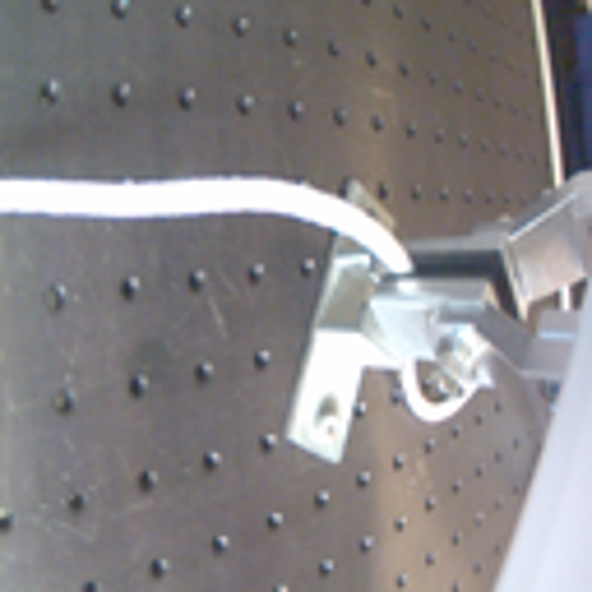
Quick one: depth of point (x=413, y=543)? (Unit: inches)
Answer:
about 9.3 inches
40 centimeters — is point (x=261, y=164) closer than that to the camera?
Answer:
yes
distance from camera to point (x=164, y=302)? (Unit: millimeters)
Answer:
about 162 millimeters
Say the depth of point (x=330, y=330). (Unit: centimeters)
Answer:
about 19.2 centimeters
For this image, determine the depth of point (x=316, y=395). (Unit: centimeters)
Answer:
about 19.6 centimeters
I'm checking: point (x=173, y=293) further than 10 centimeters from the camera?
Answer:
yes
